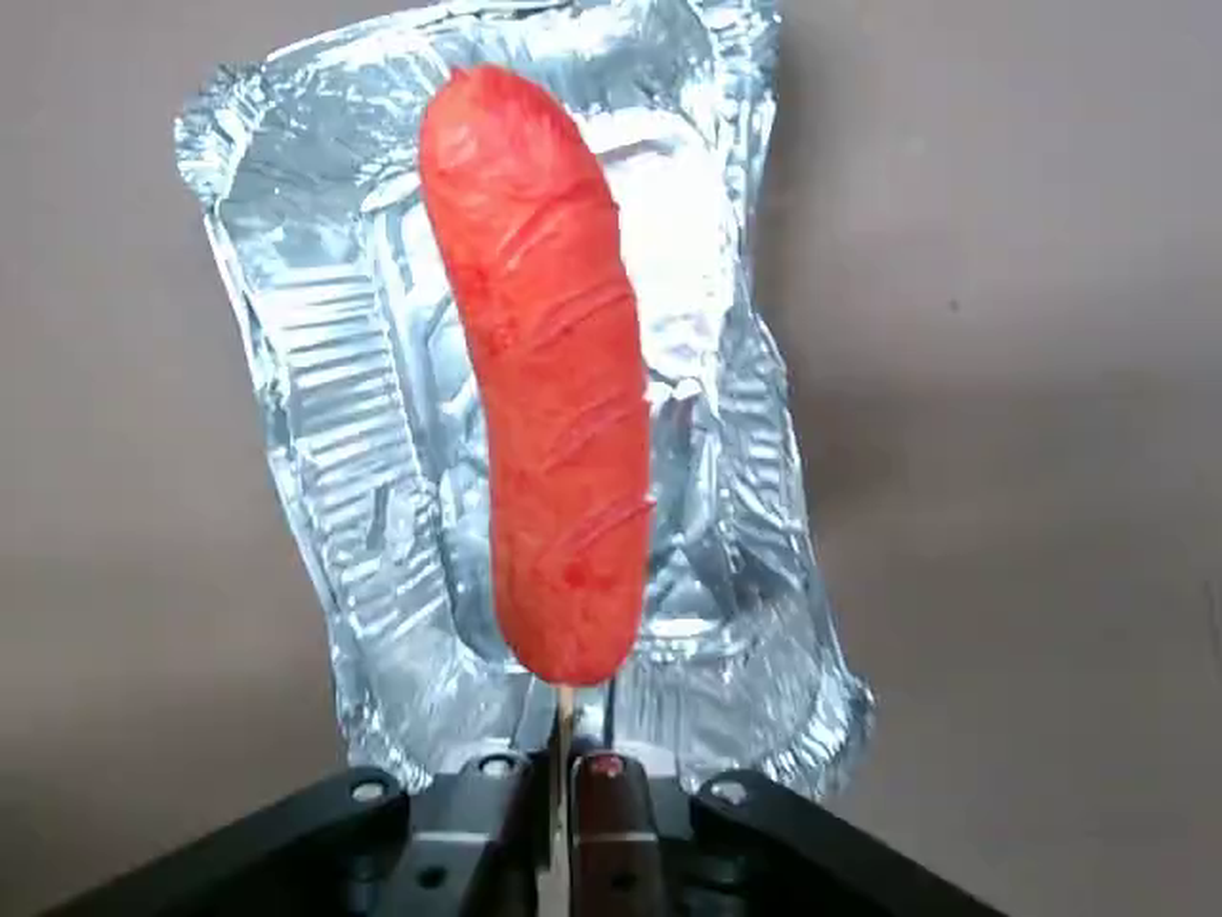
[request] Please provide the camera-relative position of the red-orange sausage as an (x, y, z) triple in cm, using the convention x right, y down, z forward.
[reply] (-1.0, -1.2, 10.5)
